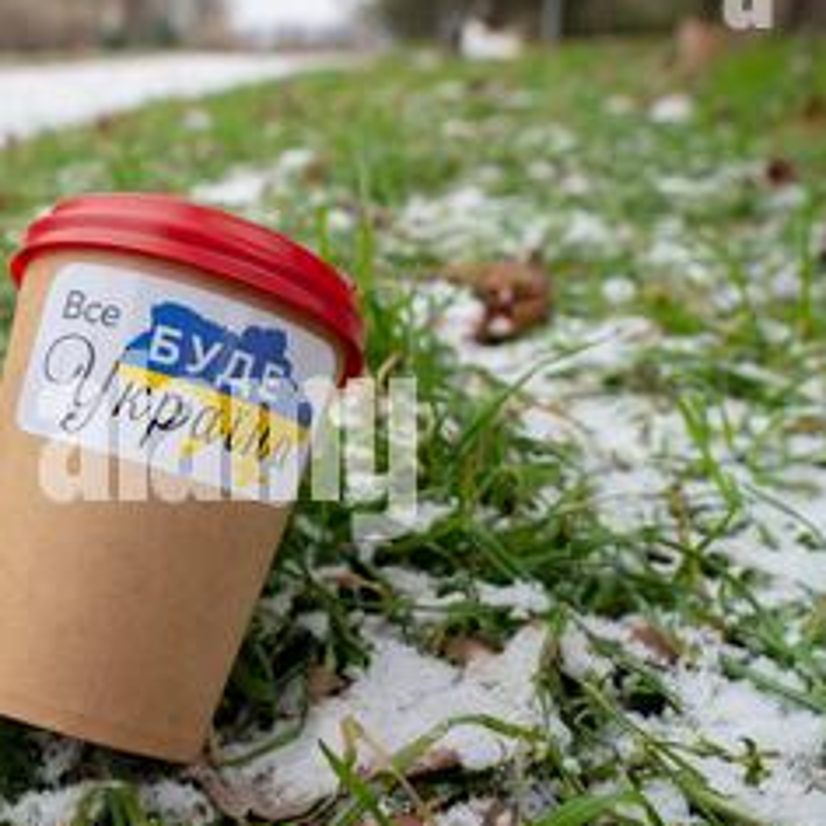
The camera sees the sticker on cup near [176, 383] at a depth of 0.29 m.
